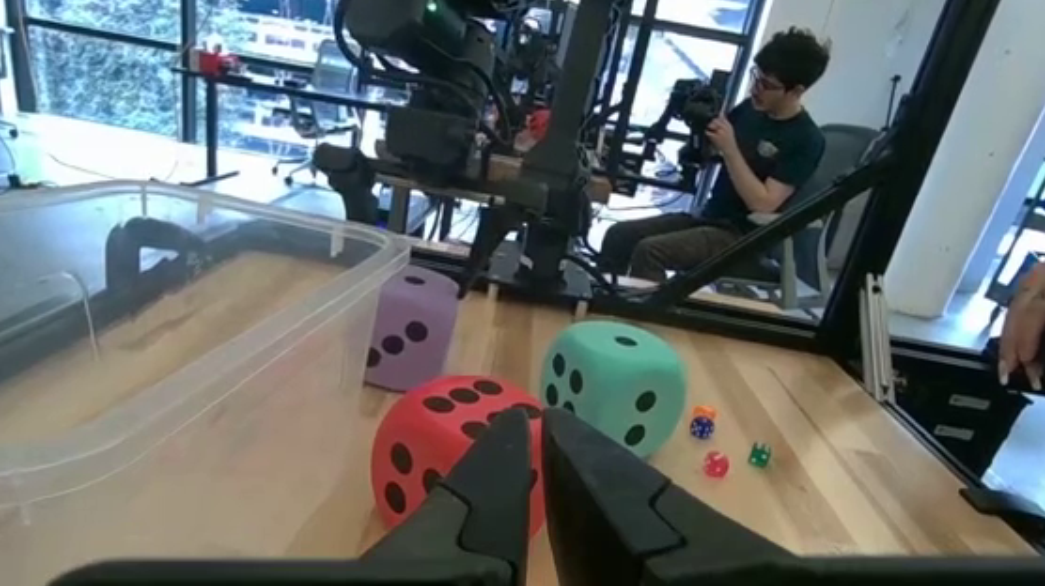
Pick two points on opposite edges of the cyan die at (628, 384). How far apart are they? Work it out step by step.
Physical size ≈ 10.5 cm
Edge pixels: (553, 342), (681, 414)
Size in the image = √((681 − 553)² + (414 − 342)²) = 147 px
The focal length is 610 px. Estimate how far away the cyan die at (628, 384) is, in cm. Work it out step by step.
Depth = focal length × physical size / size in the image = 610 × 10.5 / 147 = 43.6 cm
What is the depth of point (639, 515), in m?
0.07
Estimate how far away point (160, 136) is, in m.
4.47
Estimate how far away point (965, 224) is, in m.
3.80
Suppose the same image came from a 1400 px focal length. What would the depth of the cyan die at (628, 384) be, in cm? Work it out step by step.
Depth = focal length × physical size / size in the image = 1400 × 10.5 / 147 = 100.0 cm
